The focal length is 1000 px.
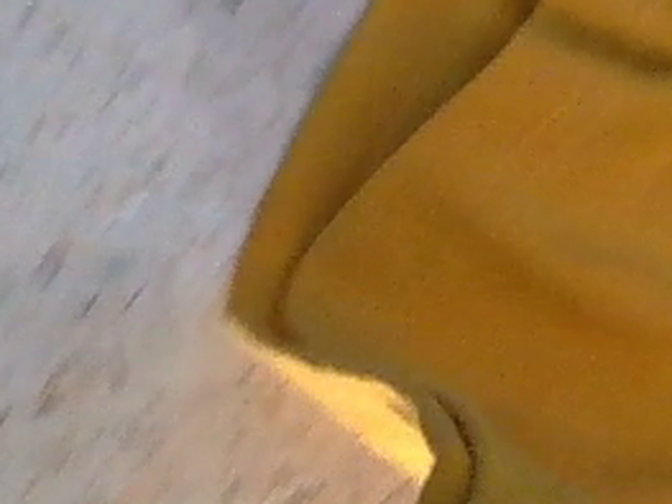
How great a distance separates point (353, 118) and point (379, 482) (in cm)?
6.5

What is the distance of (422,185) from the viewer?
0.18 metres

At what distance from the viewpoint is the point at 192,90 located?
0.17 metres

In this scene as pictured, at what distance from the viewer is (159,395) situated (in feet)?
0.56

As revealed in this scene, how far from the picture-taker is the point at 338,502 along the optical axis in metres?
0.17

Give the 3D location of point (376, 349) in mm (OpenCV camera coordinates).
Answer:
(8, 17, 177)

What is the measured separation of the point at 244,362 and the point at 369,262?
0.092 ft

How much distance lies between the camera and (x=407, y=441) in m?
0.17

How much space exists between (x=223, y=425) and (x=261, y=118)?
5.3cm

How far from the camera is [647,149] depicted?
0.19 meters

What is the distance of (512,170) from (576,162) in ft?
0.04

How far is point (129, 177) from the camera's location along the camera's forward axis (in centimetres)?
17.0

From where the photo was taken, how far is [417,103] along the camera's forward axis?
183 mm

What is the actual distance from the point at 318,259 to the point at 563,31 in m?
0.06

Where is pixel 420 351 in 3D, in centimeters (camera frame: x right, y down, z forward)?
(1.5, 1.8, 17.9)

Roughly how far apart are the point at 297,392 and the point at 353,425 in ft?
0.04

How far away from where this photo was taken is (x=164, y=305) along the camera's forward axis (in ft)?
0.56

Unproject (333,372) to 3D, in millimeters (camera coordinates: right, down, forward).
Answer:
(0, 21, 171)
